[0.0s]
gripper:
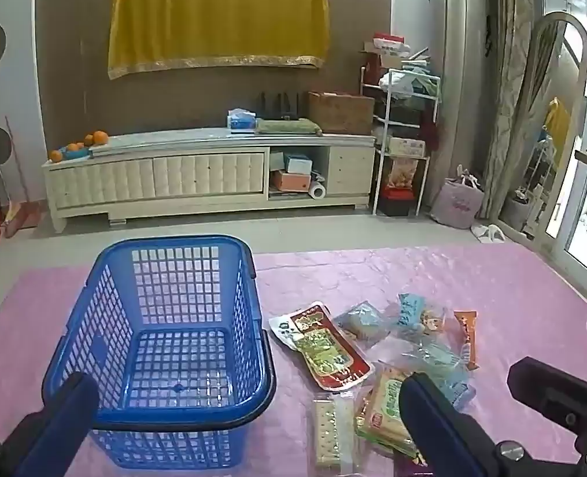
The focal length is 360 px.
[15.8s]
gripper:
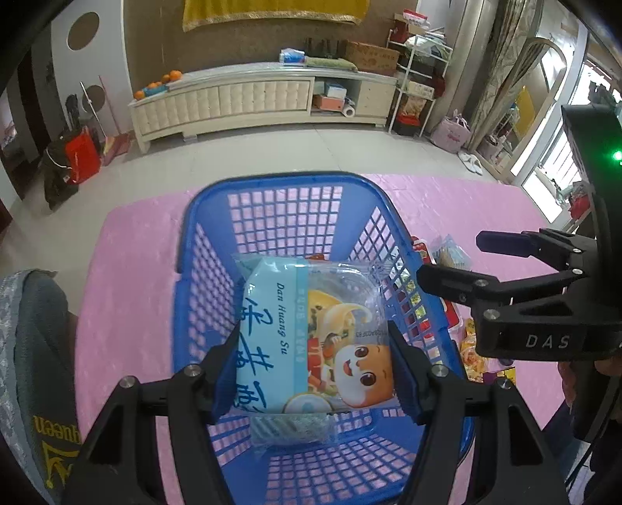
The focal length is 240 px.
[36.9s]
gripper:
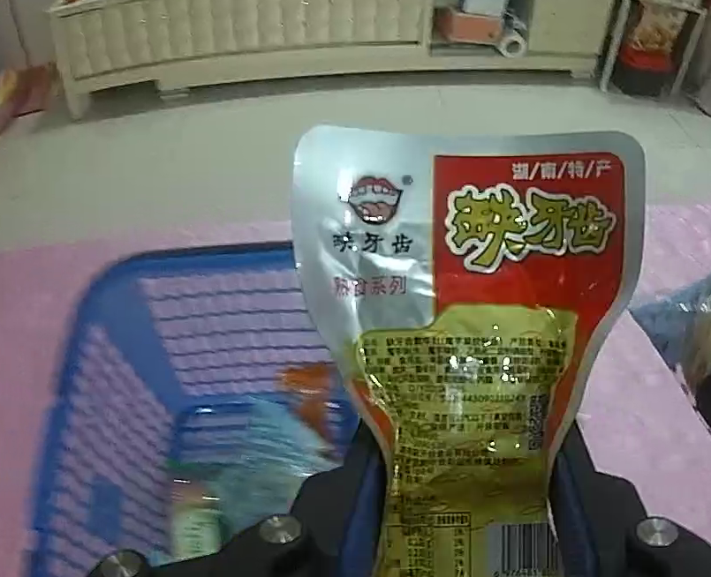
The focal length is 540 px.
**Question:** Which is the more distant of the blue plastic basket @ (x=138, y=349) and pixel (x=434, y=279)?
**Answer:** It would be the blue plastic basket @ (x=138, y=349).

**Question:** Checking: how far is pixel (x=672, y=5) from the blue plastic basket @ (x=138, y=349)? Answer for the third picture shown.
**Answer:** It's about 5.6 feet.

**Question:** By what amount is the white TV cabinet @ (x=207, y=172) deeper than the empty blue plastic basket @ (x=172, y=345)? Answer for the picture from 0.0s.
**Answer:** Depth difference is 4.0 feet.

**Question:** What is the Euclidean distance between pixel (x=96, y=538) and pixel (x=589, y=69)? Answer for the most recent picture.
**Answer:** Just about 5.9 feet.

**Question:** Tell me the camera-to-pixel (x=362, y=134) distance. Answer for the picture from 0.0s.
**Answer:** About 5.9 feet from the camera.

